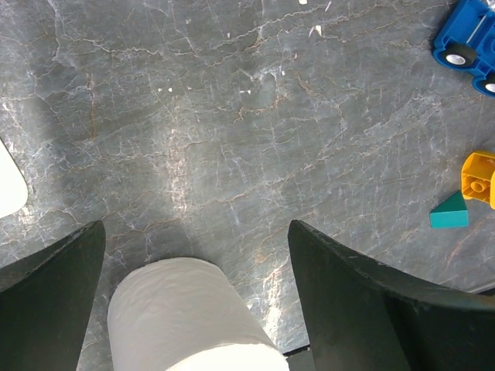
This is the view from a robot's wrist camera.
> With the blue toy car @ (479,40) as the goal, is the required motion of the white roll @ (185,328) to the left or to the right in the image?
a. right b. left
a
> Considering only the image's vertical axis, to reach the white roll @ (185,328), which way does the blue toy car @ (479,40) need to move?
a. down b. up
a
